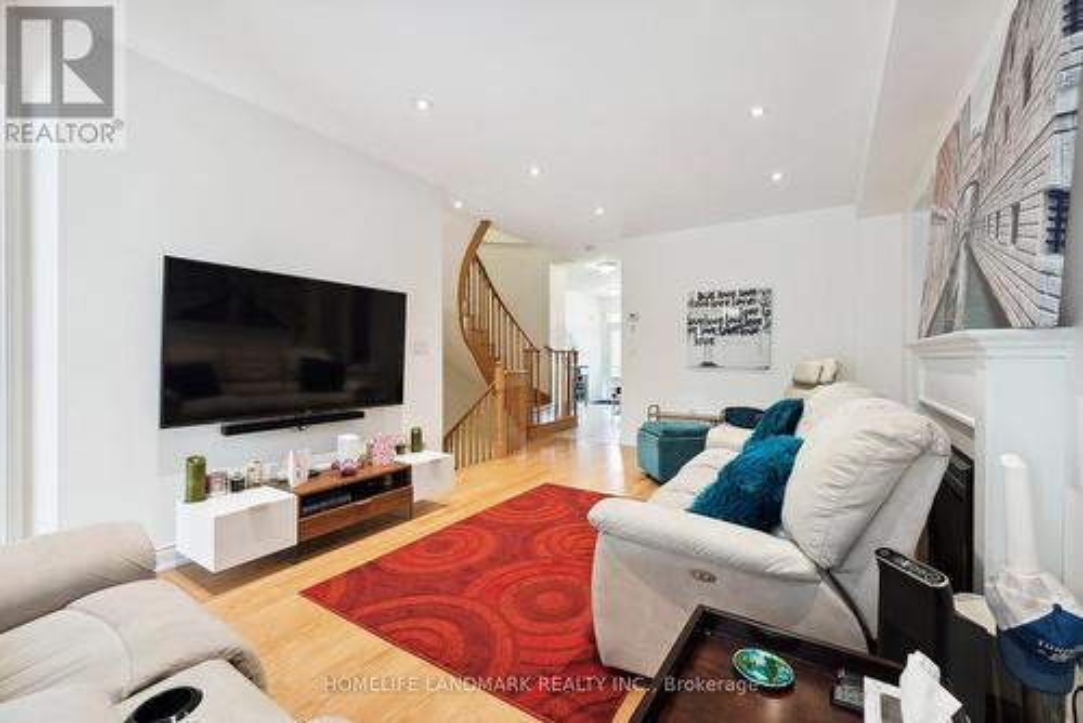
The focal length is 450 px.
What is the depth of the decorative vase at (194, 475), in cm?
228.9
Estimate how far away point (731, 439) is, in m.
3.269
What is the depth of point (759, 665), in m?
0.943
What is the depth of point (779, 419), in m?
2.873
